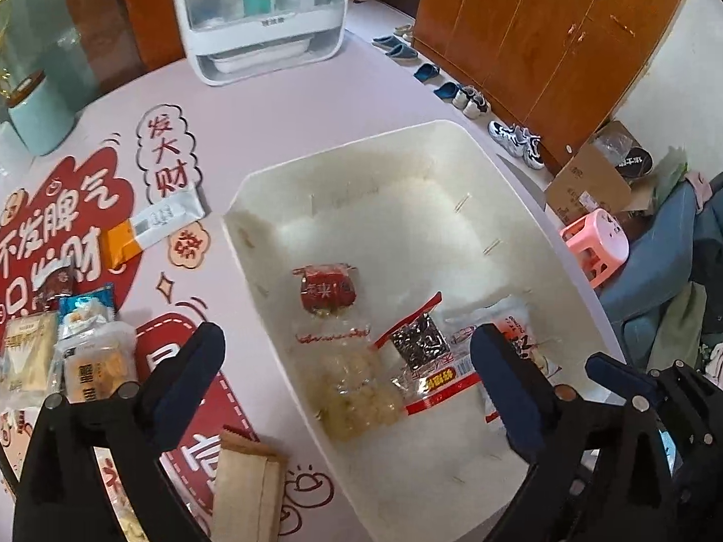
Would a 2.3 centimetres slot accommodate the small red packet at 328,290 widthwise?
No
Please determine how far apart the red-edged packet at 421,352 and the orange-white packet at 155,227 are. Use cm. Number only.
28
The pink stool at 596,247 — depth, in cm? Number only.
92
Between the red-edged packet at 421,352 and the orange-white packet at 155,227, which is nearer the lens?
red-edged packet
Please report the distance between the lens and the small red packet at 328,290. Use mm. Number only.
252
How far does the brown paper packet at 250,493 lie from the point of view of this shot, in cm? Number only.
18
